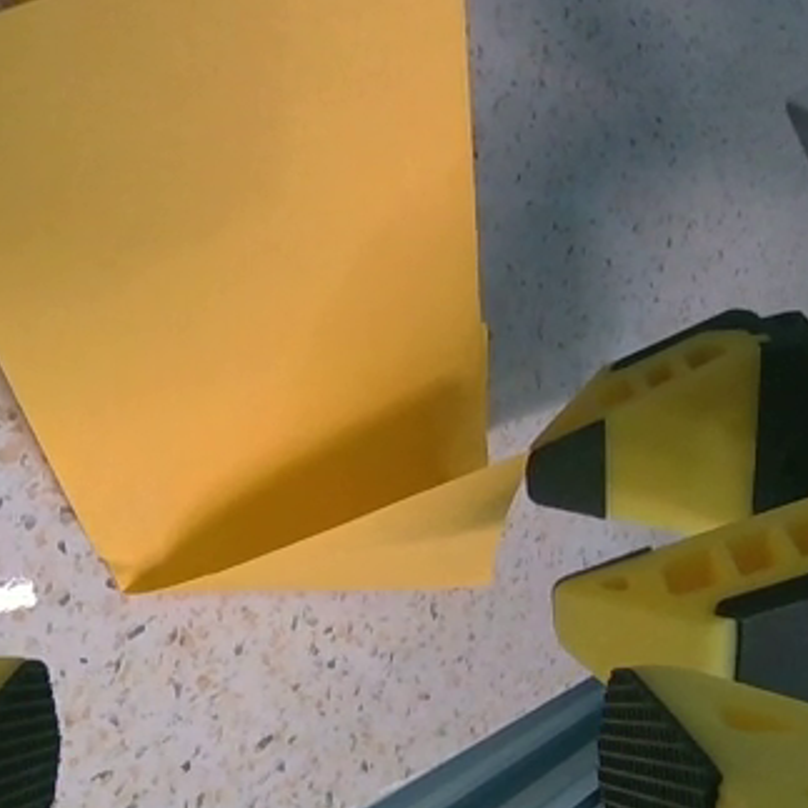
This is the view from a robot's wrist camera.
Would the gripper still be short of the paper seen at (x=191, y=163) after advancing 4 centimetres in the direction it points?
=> Yes
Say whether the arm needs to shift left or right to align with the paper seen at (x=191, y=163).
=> Left
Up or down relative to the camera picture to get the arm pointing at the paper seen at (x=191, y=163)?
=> Up
